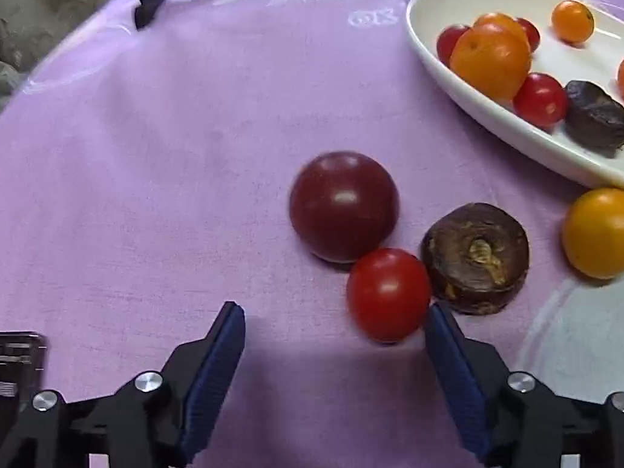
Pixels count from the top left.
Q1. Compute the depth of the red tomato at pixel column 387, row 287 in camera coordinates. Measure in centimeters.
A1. 11.3 cm or so.

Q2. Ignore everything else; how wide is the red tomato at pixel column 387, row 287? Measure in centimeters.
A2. Just about 2.7 cm.

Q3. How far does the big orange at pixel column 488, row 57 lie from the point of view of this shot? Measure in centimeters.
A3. Roughly 15.2 cm from the viewpoint.

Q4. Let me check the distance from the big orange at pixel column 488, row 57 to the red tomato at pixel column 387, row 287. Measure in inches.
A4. About 4.6 in.

